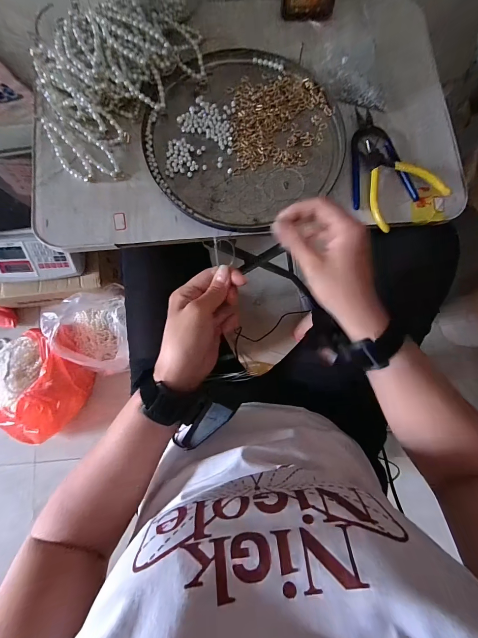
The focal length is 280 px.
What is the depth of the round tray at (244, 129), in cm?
37.5
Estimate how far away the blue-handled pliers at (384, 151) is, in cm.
37.8
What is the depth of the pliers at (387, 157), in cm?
36.9
